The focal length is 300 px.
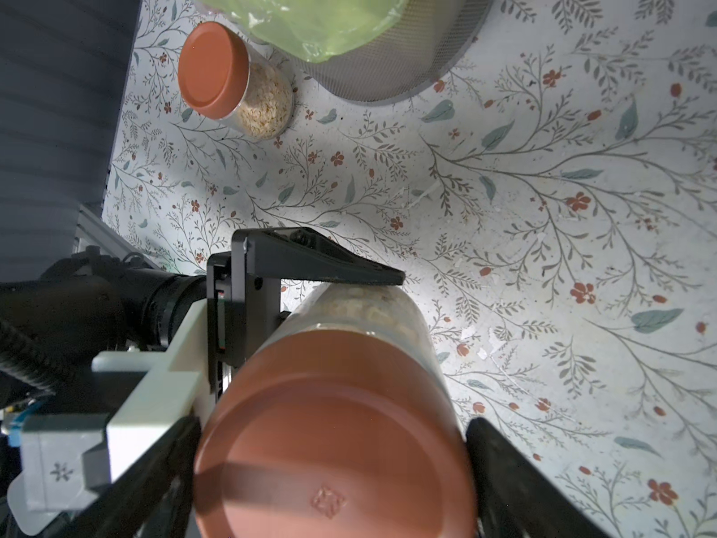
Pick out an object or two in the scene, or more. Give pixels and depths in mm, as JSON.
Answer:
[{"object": "terracotta lid", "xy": [339, 443], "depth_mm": 79}]

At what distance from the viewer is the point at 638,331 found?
275mm

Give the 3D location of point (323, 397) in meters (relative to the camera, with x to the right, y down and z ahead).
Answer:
(-0.009, 0.031, 0.077)

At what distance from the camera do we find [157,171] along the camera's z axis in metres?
0.495

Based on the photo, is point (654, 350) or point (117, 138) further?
point (117, 138)

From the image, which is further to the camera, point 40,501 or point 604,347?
point 604,347

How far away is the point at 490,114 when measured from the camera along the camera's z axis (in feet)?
0.995

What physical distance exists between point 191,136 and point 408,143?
35.1 cm

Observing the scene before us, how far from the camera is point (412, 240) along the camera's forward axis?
34.1 centimetres

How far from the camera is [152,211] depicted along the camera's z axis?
1.662 ft

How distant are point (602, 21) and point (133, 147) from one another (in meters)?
0.663

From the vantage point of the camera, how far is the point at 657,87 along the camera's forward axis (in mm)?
259

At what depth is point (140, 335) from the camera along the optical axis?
0.179 meters

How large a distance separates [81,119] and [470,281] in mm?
714

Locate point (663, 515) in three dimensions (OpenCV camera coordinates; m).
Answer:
(0.255, 0.193, 0.278)

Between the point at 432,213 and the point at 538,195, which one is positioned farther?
the point at 432,213

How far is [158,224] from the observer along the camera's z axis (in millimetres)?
504

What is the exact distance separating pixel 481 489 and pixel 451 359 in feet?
0.825
